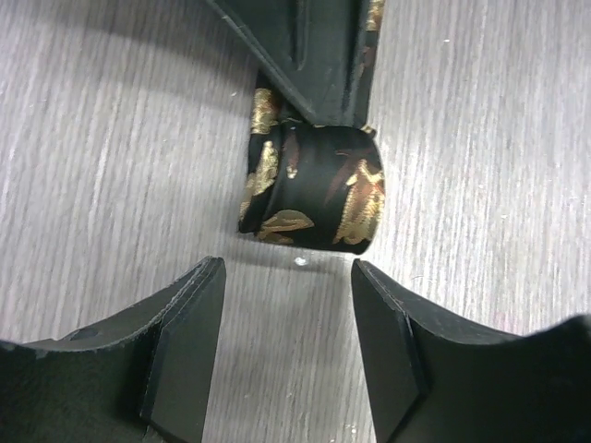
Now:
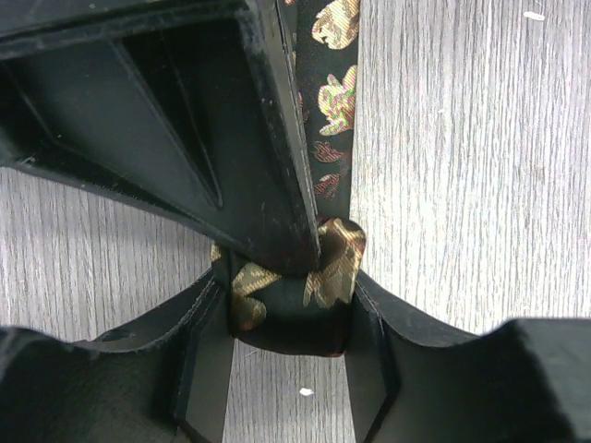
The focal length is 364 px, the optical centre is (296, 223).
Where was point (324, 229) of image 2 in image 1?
moved
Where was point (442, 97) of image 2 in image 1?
[448, 31]
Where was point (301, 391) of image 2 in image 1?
[296, 261]
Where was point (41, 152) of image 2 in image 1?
out of view
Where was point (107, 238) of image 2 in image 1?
[140, 80]
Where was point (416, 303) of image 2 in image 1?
[412, 194]
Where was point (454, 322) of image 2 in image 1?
[444, 219]
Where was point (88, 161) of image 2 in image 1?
out of view
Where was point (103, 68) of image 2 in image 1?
out of view
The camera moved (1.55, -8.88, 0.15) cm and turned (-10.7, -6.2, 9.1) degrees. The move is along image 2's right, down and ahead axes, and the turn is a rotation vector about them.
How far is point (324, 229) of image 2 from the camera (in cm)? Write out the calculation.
In image 1: it moved, so can't triangulate
Estimated depth ≈ 11.3 cm
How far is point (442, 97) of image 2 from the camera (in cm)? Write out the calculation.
In image 1: (448, 31)
Lens distortion: small
Without the rotation = (448, 31) rotated by (10.7, 6.2, -9.1) degrees = (477, -112)
Parallax in y = -112 - 97 = -209 px
Pixels from centre = -112 - 223 = -335 px
Depth = (focal length × move down - pixels from centre × move ahead) / parallax = (364 × (-8.88) - (-335) × 0.15) / (-209) = (-3232.32 - (-50.25)) / (-209) = -3182.07 / (-209) = 15.2 cm
